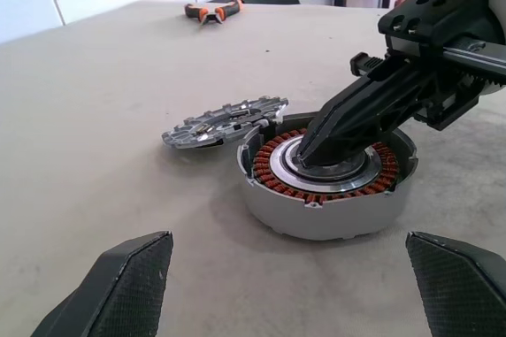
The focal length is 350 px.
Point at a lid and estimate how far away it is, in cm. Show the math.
Pixel: (225, 124)
Endpoints: (165, 144), (287, 103)
Apparent span = sqrt((287 - 165)^2 + (144 - 103)^2) = 129 px
Real span: about 9.1 cm
Distance from the camera = focal length * real span / apparent span = 350 * 9.1 / 129 = 24.7 cm
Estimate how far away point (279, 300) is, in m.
0.154
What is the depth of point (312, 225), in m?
0.168
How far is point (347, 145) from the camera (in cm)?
17.5
